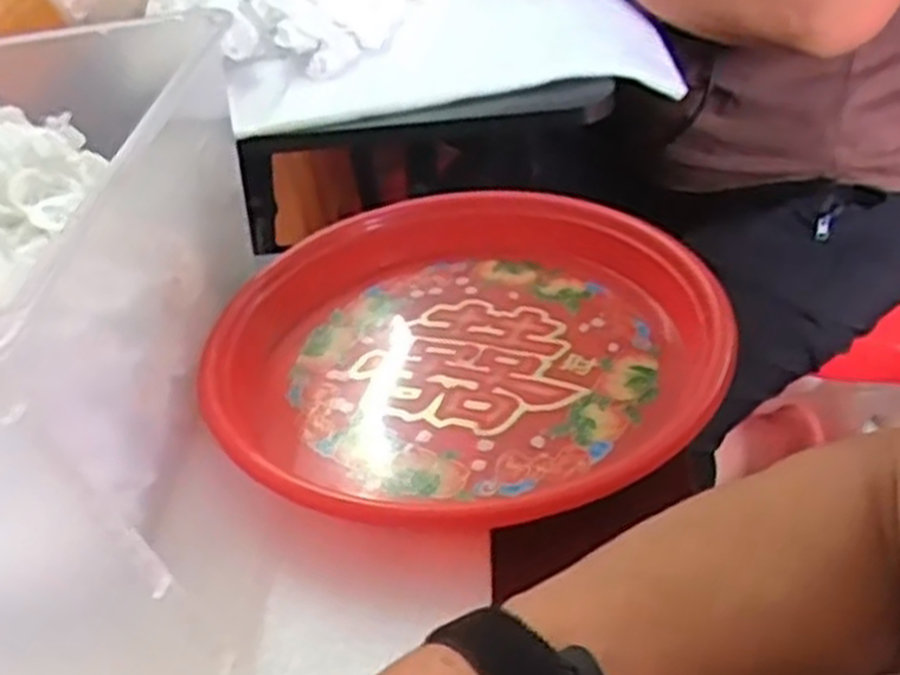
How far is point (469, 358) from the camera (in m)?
0.431
